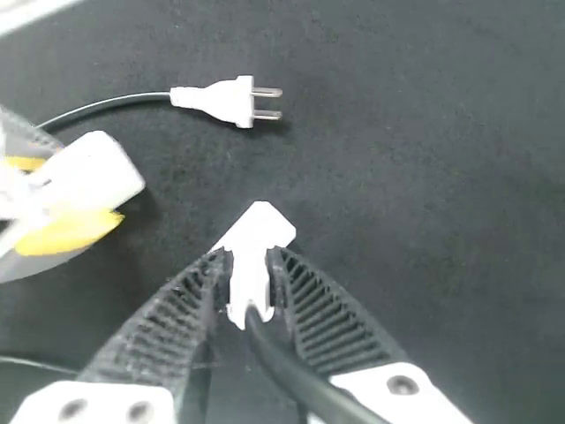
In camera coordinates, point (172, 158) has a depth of 0.200 meters.
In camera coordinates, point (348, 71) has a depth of 0.218 meters.
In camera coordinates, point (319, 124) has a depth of 0.210 meters.
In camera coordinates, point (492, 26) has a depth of 0.229 meters.
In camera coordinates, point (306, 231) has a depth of 0.196 meters.
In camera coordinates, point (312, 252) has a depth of 0.194 meters.
